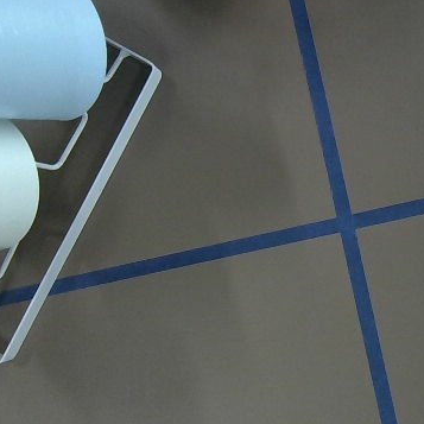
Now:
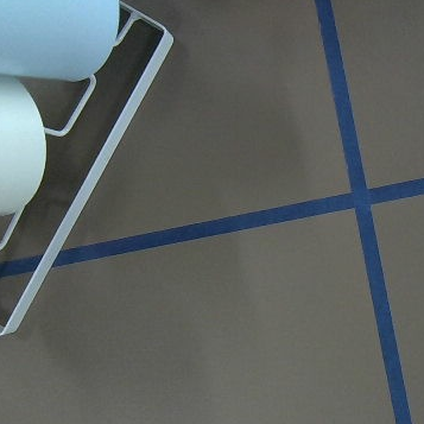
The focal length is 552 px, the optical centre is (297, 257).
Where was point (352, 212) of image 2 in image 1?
[337, 236]
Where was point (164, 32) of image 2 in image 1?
[152, 68]
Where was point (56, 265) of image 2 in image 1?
[52, 293]
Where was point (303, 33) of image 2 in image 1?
[286, 66]
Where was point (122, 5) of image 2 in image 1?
[110, 42]
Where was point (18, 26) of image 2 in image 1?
[9, 74]
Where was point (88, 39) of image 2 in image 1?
[77, 82]
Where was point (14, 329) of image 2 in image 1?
[13, 356]
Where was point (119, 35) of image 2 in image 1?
[108, 72]
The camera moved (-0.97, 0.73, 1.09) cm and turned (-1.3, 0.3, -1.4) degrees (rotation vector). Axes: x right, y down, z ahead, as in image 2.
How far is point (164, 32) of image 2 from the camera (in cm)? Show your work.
Same point in image 1: (152, 68)
Lens distortion: small
Without the rotation = (152, 68) rotated by (1.3, -0.3, 1.4) degrees = (153, 50)
Disparity in y = 50 - 32 = 18 px
Pixels from centre = 50 - 257 = -207 px
Depth = (focal length * move down - pixels from centre * move ahead) / disparity = (552 * 0.73 - (-207) * 1.09) / 18 = (402.96 - (-225.63)) / 18 = 628.59 / 18 = 34.9 cm
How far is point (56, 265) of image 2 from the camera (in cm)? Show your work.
Same point in image 1: (52, 293)
Lens distortion: small
Without the rotation = (52, 293) rotated by (1.3, -0.3, 1.4) degrees = (48, 274)
Disparity in y = 274 - 265 = 9 px, too small to triangulate
Depth ≈ 36.9 cm
